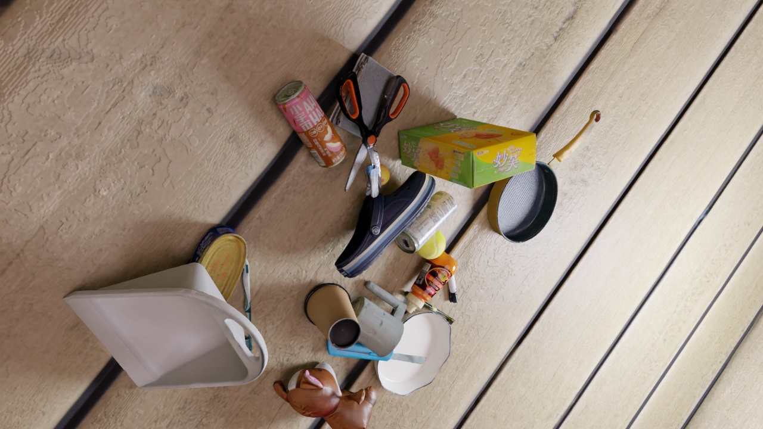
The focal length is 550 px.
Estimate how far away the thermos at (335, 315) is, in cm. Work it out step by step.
Opposite edges: (320, 284), (342, 349)
Real size across the view ≈ 12.8 cm
Size in pixels = sqrt((342 - 320)^2 + (349 - 284)^2) = 69 px
Distance = focal length * real size / size in pixels = 550 * 12.8 / 69 = 102.0 cm
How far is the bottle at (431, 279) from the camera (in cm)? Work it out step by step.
Opposite edges: (454, 258), (406, 311)
Real size across the view ≈ 15.2 cm
Size in pixels = sqrt((454 - 406)^2 + (311 - 258)^2) = 72 px
Distance = focal length * real size / size in pixels = 550 * 15.2 / 72 = 116.1 cm
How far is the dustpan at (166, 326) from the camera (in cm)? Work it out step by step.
Opposite edges: (64, 299), (266, 365)
Real size across the view ≈ 31.7 cm
Size in pixels = sqrt((266 - 64)^2 + (365 - 299)^2) = 213 px
Distance = focal length * real size / size in pixels = 550 * 31.7 / 213 = 81.9 cm
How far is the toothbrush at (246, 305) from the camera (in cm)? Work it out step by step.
Opposite edges: (245, 260), (249, 350)
Real size across the view ≈ 16.1 cm
Size in pixels = sqrt((249 - 245)^2 + (350 - 260)^2) = 90 px
Distance = focal length * real size / size in pixels = 550 * 16.1 / 90 = 98.4 cm
